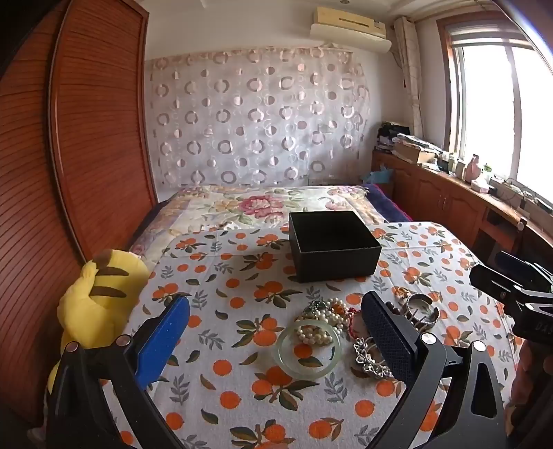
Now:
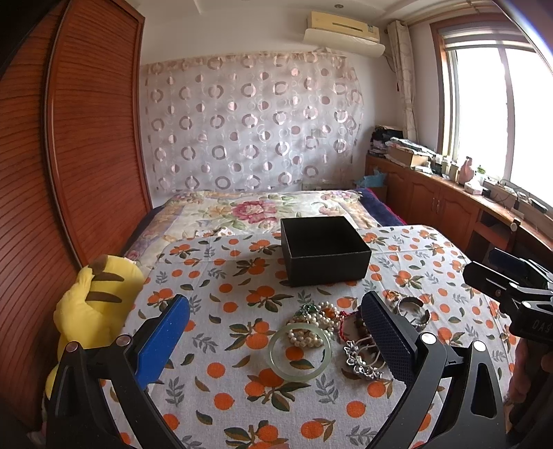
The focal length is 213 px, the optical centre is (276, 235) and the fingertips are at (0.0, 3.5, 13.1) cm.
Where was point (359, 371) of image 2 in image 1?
[369, 369]
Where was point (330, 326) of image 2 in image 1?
[340, 323]
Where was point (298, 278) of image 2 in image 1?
[306, 273]
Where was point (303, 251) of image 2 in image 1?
[312, 246]
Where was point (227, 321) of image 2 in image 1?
[234, 316]
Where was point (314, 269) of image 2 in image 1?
[323, 264]
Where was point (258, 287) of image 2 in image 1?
[265, 282]
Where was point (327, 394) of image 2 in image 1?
[335, 393]
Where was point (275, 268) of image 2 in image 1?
[283, 263]
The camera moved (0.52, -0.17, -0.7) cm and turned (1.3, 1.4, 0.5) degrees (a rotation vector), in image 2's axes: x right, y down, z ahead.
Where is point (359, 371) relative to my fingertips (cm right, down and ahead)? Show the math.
Match in image 1: (369, 369)
Lens distortion: too large to triangulate
Depth ~ 18.6 cm
Right of the camera ~ 9.1 cm
Down from the camera ~ 15.0 cm
Offset = (right, down, depth) - fingertips = (9.1, 15.0, 18.6) - (0.0, 3.5, 13.1) = (9.1, 11.5, 5.5) cm
Between the fingers? no
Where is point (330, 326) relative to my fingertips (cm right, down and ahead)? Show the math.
Match in image 1: (340, 323)
Lens distortion: small
With the camera's turn undone = (340, 323) rotated by (-1.3, -1.4, -0.5) degrees = (336, 328)
Parallax in x = 336 - 330 = 6 px, too small to triangulate
Depth ~ 24.3 cm
Right of the camera ~ 6.8 cm
Down from the camera ~ 11.5 cm
Offset = (right, down, depth) - fingertips = (6.8, 11.5, 24.3) - (0.0, 3.5, 13.1) = (6.8, 8.0, 11.2) cm
Between the fingers? no
